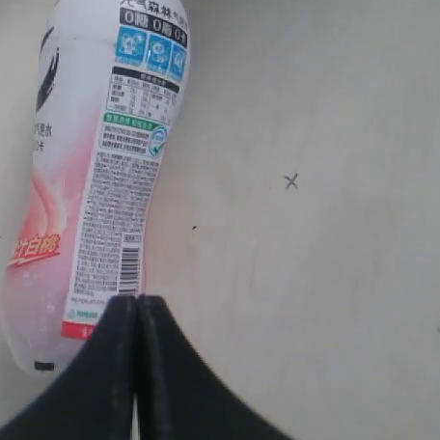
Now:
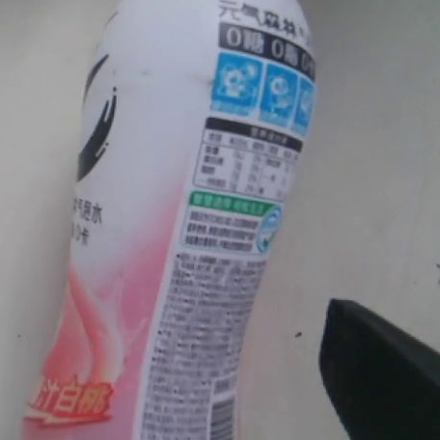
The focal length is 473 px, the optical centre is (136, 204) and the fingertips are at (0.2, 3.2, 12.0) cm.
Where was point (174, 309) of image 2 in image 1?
[96, 187]
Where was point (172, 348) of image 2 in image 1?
[96, 211]
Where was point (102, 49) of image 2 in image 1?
[50, 23]
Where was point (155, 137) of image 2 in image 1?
[82, 79]
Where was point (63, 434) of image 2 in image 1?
[30, 267]
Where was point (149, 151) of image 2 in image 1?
[78, 88]
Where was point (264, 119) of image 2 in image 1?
[149, 68]
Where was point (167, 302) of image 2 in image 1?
[92, 183]
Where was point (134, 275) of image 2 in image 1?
[72, 167]
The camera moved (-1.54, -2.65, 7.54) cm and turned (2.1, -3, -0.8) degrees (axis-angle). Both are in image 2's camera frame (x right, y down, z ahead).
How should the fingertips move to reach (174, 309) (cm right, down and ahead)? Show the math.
In image 1: (96, 187)
Lens distortion: small
With the camera's turn undone = (96, 187) rotated by (-2.1, 3, 0.8) degrees = (121, 204)
Shift in y = 204 - 309 = -105 px
Pixels from centre = 204 - 204 = 0 px
Depth = (focal length * move down - pixels from centre * move ahead) / shift = (473 * (-2.65) - 0 * 7.54) / (-105) = (-1253.45 - 0) / (-105) = -1253.45 / (-105) = 11.9 cm
Right of the camera = (x - centre x) * depth / focal length = (174 - 136) * 11.9 / 473 = 1.0 cm
Down from the camera = (y - centre y) * depth / focal length = (309 - 204) * 11.9 / 473 = 2.6 cm
Offset = (right, down, depth) - fingertips = (1.0, 2.6, 11.9) - (0.2, 3.2, 12.0) = (0.8, -0.6, -0.1) cm
Would closing now pinch that exact spot? yes
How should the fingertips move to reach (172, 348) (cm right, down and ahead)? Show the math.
In image 1: (96, 211)
Lens distortion: small
With the camera's turn undone = (96, 211) rotated by (-2.1, 3, 0.8) degrees = (121, 228)
Shift in y = 228 - 348 = -120 px
Pixels from centre = 228 - 204 = 24 px
Depth = (focal length * move down - pixels from centre * move ahead) / shift = (473 * (-2.65) - 24 * 7.54) / (-120) = (-1253.45 - 180.96) / (-120) = -1434.41 / (-120) = 12.0 cm
Right of the camera = (x - centre x) * depth / focal length = (172 - 136) * 12.0 / 473 = 0.9 cm
Down from the camera = (y - centre y) * depth / focal length = (348 - 204) * 12.0 / 473 = 3.7 cm
Offset = (right, down, depth) - fingertips = (0.9, 3.7, 12.0) - (0.2, 3.2, 12.0) = (0.7, 0.5, 0.0) cm
Would closing now pinch that exact spot? yes
